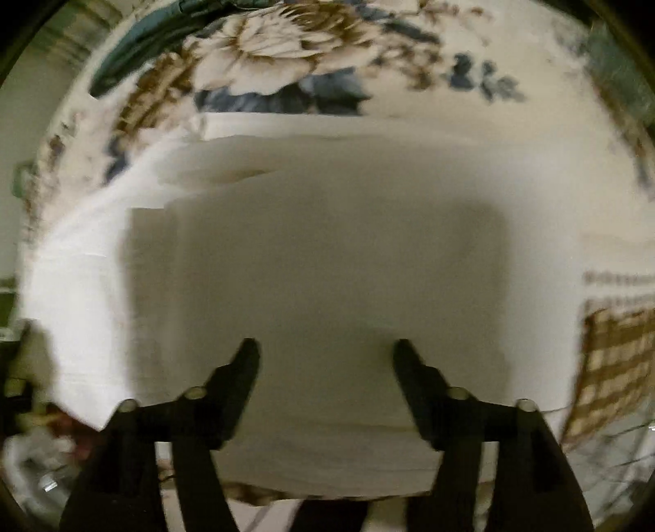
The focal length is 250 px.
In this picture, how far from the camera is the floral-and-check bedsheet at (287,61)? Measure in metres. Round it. around 0.08 metres
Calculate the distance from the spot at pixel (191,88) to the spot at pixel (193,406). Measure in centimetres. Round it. around 15 centimetres
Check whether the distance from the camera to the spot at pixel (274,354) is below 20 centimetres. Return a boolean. true
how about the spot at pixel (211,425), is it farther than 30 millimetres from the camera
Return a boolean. true
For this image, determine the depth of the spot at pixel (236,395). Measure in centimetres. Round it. around 8 centimetres
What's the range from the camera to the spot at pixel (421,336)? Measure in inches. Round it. around 4 inches
